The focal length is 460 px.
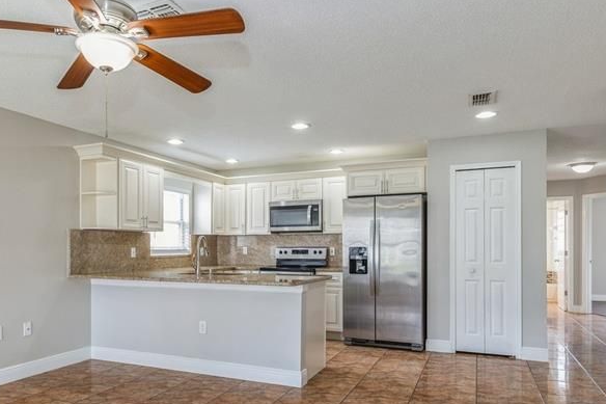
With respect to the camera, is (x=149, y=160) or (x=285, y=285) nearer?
(x=285, y=285)

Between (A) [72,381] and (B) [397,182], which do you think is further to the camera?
(B) [397,182]

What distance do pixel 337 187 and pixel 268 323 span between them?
2.84 m

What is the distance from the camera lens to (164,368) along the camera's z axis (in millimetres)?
4359

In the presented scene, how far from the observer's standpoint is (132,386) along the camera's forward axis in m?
3.73

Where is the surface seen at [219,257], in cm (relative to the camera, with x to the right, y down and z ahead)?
(-137, 90, 728)

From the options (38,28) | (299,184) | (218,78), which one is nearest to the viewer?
(38,28)

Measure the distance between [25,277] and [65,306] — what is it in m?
0.59

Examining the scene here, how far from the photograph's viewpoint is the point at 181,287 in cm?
439

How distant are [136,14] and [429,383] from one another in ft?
11.9

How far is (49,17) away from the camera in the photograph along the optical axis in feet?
8.01

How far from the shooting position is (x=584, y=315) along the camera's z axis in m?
8.73

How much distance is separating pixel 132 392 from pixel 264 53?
2.82m

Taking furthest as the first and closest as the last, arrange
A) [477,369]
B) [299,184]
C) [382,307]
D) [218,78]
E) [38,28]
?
[299,184] > [382,307] > [477,369] > [218,78] > [38,28]

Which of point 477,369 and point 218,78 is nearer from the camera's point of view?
point 218,78

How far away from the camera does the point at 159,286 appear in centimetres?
447

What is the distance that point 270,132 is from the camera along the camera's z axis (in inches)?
197

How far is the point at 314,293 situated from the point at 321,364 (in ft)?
2.37

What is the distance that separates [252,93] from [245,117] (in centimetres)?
68

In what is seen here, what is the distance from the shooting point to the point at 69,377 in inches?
155

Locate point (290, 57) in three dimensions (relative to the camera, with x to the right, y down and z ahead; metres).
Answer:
(-0.10, -0.91, 3.10)

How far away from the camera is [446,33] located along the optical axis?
288 centimetres

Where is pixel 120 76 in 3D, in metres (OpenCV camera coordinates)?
(-1.34, -0.90, 3.35)
